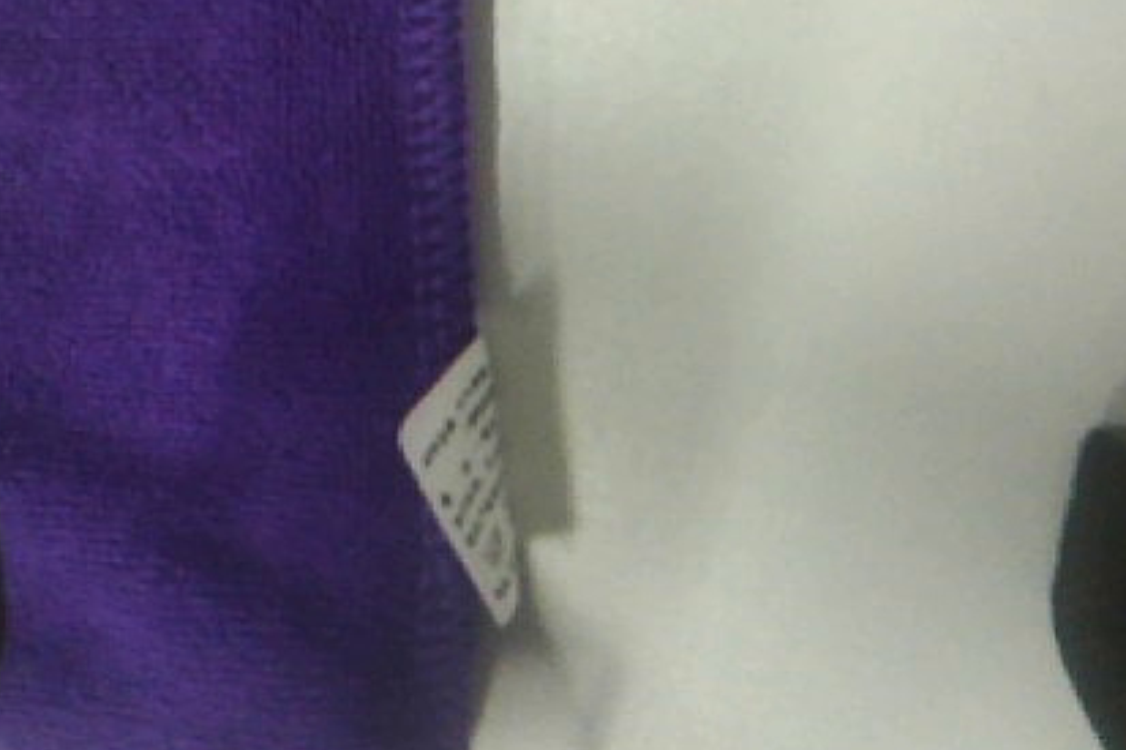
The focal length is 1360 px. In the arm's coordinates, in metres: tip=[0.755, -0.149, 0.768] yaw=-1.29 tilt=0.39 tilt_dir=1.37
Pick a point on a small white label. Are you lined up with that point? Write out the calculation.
Small white label: at (475, 505)
Where the gripper would land: (561, 497)
Error right in the picture ≈ -0.006 m
Error up in the picture ≈ 0.002 m
Picture right, in the arm's axes = (cos(yaw), sin(yaw)) = (cos(-1.29), sin(-1.29)) = (0.277, -0.961)
Picture up, in the arm's axes = (-sin(yaw), cos(yaw)) = (0.961, 0.277)
Move = error right × picture right + error up × picture up = -0.006 × (0.277, -0.961) + 0.002 × (0.961, 0.277) = (0.000, 0.006) m
New position = tip + move = (0.755, -0.149) + (0.000, 0.006) = (0.755, -0.143) m
Distance to move = √(0.000² + 0.006²) = 0.006 m
Lined up (within 0.02 m)? 0.006 < 0.02, so yes
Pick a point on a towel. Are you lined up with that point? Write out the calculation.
Towel: at (34, 205)
Where the gripper would land: (561, 497)
Error right in the picture ≈ -0.056 m
Error up in the picture ≈ 0.026 m
Picture right, in the arm's axes = (cos(yaw), sin(yaw)) = (cos(-1.29), sin(-1.29)) = (0.277, -0.961)
Picture up, in the arm's axes = (-sin(yaw), cos(yaw)) = (0.961, 0.277)
Move = error right × picture right + error up × picture up = -0.056 × (0.277, -0.961) + 0.026 × (0.961, 0.277) = (0.009, 0.061) m
New position = tip + move = (0.755, -0.149) + (0.009, 0.061) = (0.764, -0.088) m
Distance to move = √(0.009² + 0.061²) = 0.062 m
Lined up (within 0.02 m)? 0.062 ≥ 0.02, so no
